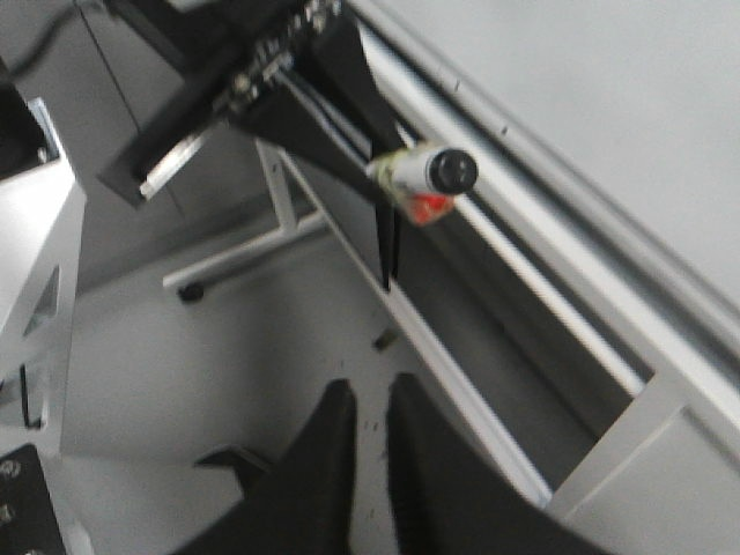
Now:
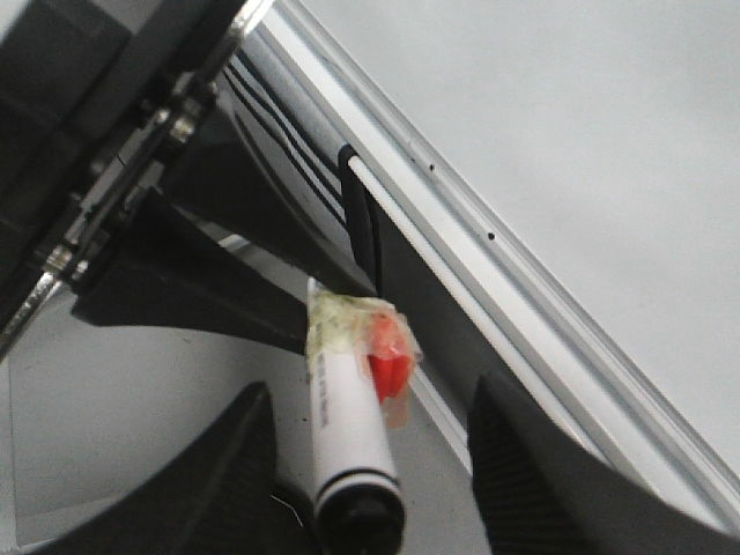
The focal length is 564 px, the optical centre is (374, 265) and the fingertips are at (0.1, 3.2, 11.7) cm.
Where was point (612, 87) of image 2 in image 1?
out of view
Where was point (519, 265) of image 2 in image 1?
[528, 148]
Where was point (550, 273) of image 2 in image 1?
[552, 146]
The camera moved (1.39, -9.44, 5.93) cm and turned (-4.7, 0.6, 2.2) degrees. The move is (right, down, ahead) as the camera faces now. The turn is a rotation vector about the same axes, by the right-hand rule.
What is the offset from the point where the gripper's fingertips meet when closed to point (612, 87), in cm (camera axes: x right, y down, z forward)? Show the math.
Match in image 1: out of view, so can't triangulate
Depth by eye ≈ 16.0 cm
Right of the camera = (x - centre x) × depth / focal length = (612 - 374) × 16.0 / 564 = 6.8 cm
Down from the camera = (y - centre y) × depth / focal length = (87 - 265) × 16.0 / 564 = -5.0 cm
Offset = (right, down, depth) - fingertips = (6.8, -5.0, 16.0) - (0.1, 3.2, 11.7) = (6.7, -8.2, 4.3) cm
Would closing now pinch that exact spot? no
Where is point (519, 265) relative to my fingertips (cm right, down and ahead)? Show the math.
Match in image 1: (528, 148)
Lens distortion: small
Corrected for the turn = (528, 148) rotated by (4.7, -0.6, -2.2) degrees = (519, 93)
Parallax in y = 93 - 265 = -172 px
Pixels from centre = 93 - 265 = -172 px
Depth = (focal length × move down - pixels from centre × move ahead) / parallax = (564 × (-9.44) - (-172) × 5.93) / (-172) = (-5324.16 - (-1019.96)) / (-172) = -4304.2 / (-172) = 25.0 cm
Right of the camera = (x - centre x) × depth / focal length = (519 - 374) × 25.0 / 564 = 6.4 cm
Down from the camera = (y - centre y) × depth / focal length = (265 - 265) × 25.0 / 564 = 0.0 cm
Offset = (right, down, depth) - fingertips = (6.4, 0.0, 25.0) - (0.1, 3.2, 11.7) = (6.3, -3.2, 13.3) cm
Would closing now pinch that exact spot? no
